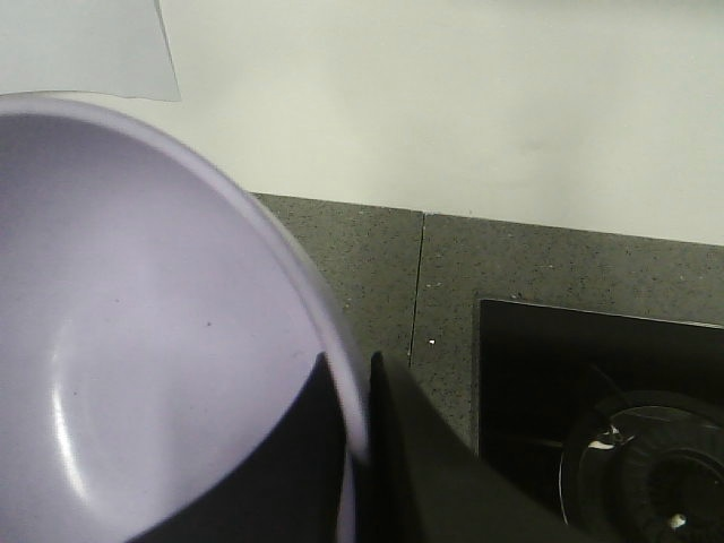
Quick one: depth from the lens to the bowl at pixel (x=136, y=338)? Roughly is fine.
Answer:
Approximately 15 centimetres.
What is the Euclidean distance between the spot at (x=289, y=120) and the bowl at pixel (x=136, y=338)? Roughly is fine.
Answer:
Approximately 40 centimetres.
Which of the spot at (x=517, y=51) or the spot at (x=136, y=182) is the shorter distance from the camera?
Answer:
The spot at (x=136, y=182).
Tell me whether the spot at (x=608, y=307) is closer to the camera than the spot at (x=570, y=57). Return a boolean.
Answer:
False
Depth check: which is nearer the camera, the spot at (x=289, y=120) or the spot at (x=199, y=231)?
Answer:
The spot at (x=199, y=231).
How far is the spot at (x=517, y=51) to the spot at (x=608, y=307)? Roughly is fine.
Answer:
Approximately 25 centimetres.
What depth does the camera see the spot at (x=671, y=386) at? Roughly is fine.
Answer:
Approximately 47 centimetres.
